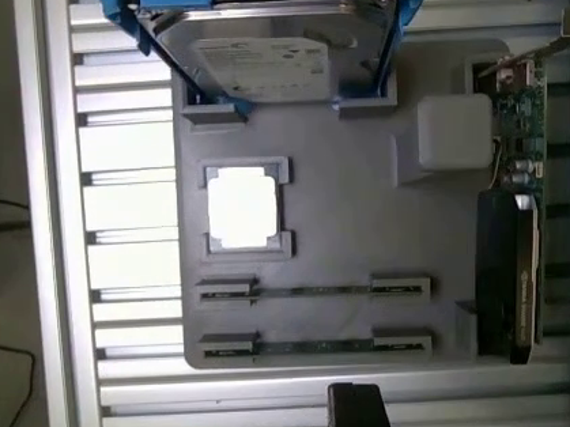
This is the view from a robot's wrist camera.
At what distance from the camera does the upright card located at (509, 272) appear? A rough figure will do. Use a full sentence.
The camera sees the upright card located at (509, 272) at a depth of 27 cm.
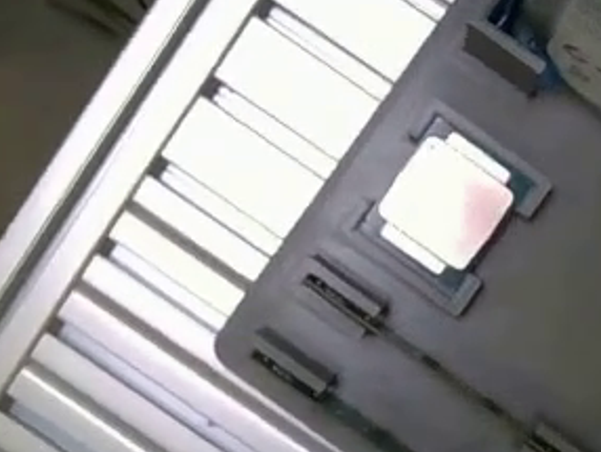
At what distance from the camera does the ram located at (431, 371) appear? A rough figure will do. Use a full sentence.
The camera sees the ram located at (431, 371) at a depth of 33 cm.
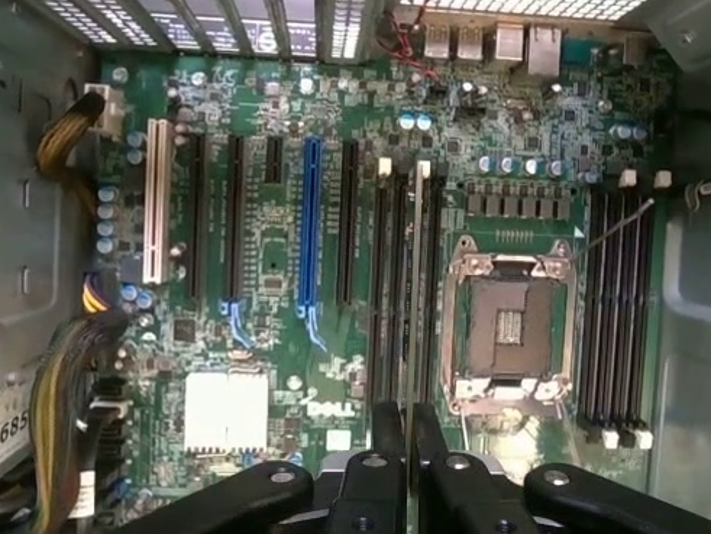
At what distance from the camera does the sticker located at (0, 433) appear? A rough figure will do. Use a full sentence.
The camera sees the sticker located at (0, 433) at a depth of 24 cm.
